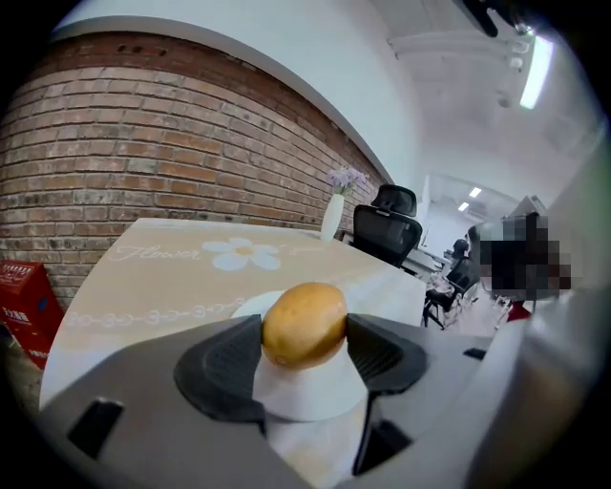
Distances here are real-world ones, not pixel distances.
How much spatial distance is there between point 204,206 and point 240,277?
19.36 inches

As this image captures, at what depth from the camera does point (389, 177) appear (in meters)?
1.333

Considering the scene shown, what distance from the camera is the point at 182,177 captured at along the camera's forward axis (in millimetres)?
426

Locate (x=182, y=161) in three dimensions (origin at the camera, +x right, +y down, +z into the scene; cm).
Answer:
(-46.5, -31.6, 40.3)

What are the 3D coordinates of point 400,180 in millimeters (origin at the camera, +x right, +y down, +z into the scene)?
(1189, -805, 1535)

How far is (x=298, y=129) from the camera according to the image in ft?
2.143

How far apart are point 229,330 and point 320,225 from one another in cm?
104.6

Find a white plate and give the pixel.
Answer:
(314,391)

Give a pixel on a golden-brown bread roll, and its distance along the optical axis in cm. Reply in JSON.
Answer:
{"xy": [305, 324], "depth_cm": 8.2}

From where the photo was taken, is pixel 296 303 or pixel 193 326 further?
pixel 193 326

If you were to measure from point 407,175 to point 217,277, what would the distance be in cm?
237.4

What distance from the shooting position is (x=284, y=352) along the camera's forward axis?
0.251 feet

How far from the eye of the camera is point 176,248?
23.1cm

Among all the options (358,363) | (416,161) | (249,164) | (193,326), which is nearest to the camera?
(358,363)

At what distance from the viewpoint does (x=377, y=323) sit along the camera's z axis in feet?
0.228

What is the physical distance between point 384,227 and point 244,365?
105.3 cm

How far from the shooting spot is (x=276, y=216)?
791 millimetres

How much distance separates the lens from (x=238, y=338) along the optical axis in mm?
61
